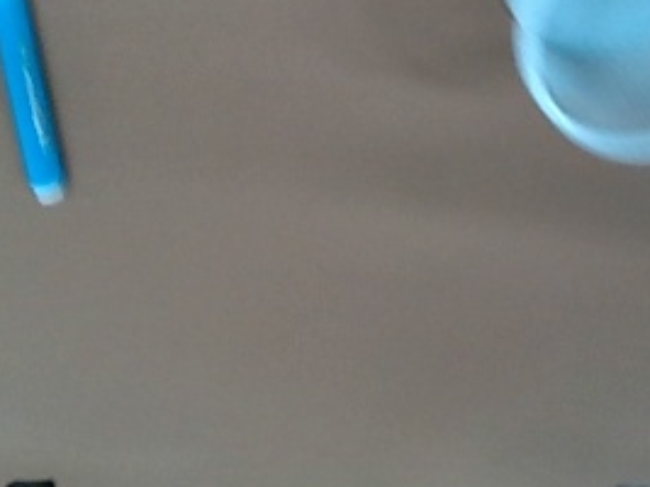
From the camera's viewpoint, is point (40, 449) closer in than point (624, 59)? Return JSON. -> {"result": false}
Am I right that point (607, 205) is closer to the camera than point (514, 471), or not? Return JSON. -> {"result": true}
Could you check which is nearer to the camera, point (449, 444) or point (529, 159)? Return JSON. -> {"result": "point (529, 159)"}
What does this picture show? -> A blurry view of a plain brownish-grey surface with a blue pen-like object at the upper left and part of a light blue, rounded object that looks like a cup or bowl at the upper right.
Looking at this photo, what's the depth of the light blue cup at (648, 18) in cm? A rough figure will do. Return JSON. -> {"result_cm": 39}
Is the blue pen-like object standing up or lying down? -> It is lying down on the surface.
